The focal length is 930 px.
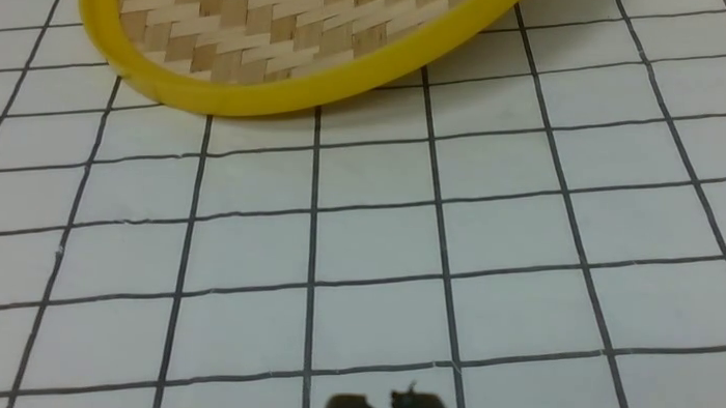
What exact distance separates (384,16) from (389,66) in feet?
0.160

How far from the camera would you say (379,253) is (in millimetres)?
340

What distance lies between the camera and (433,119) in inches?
15.67

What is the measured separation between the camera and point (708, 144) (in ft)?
1.219

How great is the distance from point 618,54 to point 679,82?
1.26 inches

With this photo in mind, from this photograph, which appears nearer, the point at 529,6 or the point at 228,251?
the point at 228,251

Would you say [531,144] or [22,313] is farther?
[531,144]

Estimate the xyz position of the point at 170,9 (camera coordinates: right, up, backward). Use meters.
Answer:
(-0.096, 0.097, -0.469)

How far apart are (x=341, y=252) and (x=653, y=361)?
0.376 feet

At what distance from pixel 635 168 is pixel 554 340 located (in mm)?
95

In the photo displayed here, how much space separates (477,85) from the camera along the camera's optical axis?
415 mm

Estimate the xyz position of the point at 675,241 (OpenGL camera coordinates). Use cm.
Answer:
(11.1, -1.3, -33.3)

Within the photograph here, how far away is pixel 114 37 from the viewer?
449 millimetres

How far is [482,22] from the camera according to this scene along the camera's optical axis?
0.381 m

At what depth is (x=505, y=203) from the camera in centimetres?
35.5

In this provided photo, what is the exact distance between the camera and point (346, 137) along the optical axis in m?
0.394

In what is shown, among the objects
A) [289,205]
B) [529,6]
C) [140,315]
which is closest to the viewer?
[140,315]

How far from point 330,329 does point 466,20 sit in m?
0.143

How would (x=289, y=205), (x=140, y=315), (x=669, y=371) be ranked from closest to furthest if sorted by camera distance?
(x=669, y=371), (x=140, y=315), (x=289, y=205)

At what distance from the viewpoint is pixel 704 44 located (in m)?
0.424

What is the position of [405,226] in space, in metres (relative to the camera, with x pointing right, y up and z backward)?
(0.016, -0.008, -0.349)

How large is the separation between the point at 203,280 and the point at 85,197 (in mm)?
74
